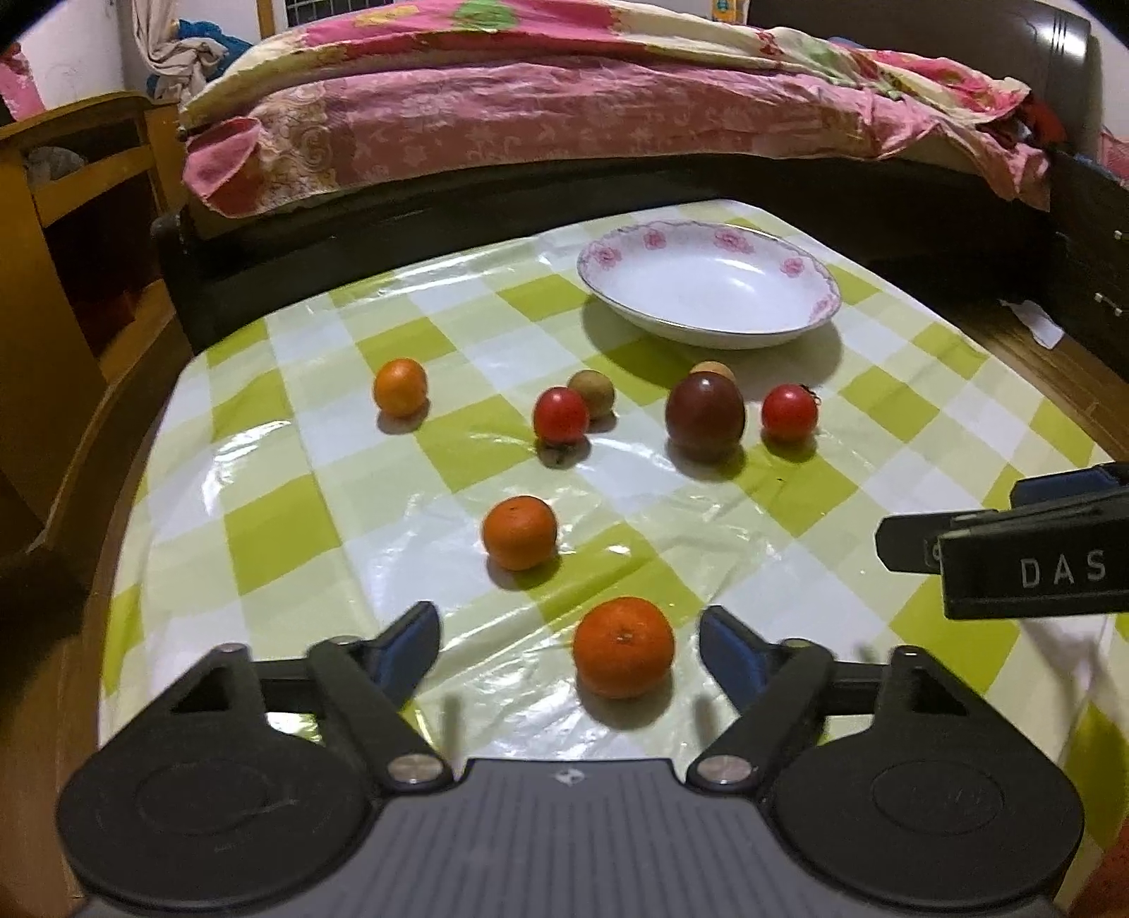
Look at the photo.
Grasp planning: width of the dark purple tomato in m? Just the number.
=> 0.040
What's the distance to the pink quilt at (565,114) from the camera position in m? Just the number.
=> 0.392
Who's closer to the camera, the white floral bowl or the dark purple tomato?
=> dark purple tomato
